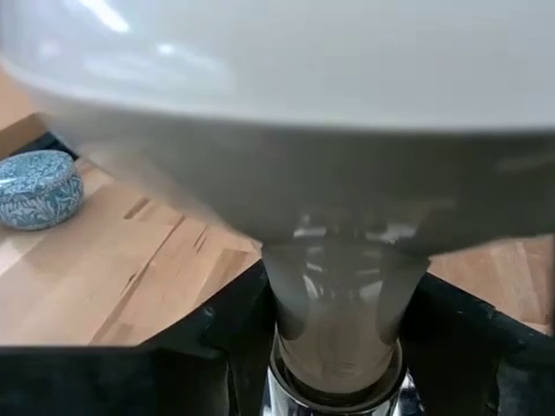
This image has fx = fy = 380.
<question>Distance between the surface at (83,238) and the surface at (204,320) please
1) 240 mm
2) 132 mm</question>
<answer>1</answer>
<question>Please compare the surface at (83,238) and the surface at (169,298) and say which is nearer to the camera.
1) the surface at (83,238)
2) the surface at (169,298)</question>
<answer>2</answer>
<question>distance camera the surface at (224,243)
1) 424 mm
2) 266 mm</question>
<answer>2</answer>
